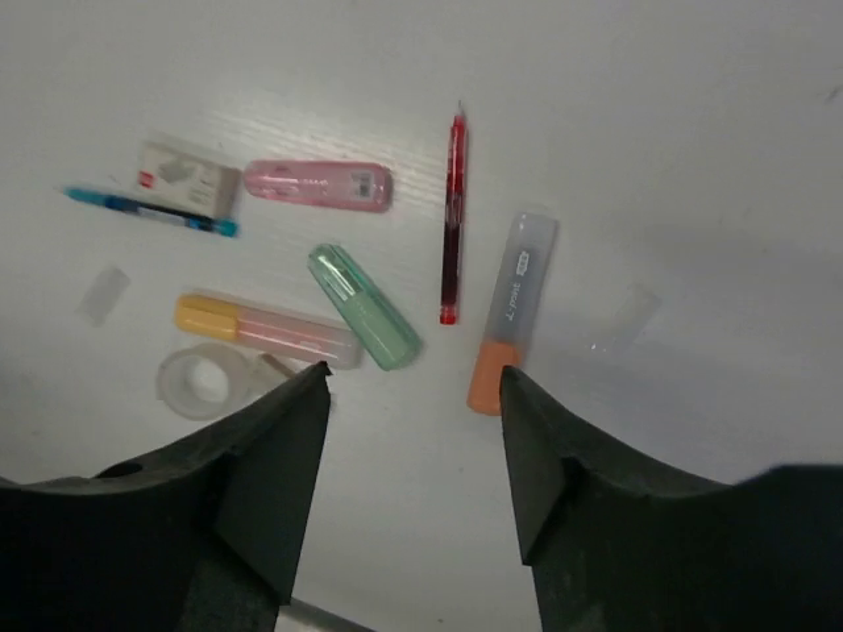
Width-wise, the orange marker at x=516, y=296 comes in at 2.5cm.
The distance from the camera to the blue pen at x=136, y=207 is 31.6cm.
The true length of the orange marker at x=516, y=296, not its pixel size, is 11.5cm.
Relative to the camera, the thin red pen at x=455, y=187 sits at a depth of 28.5cm.
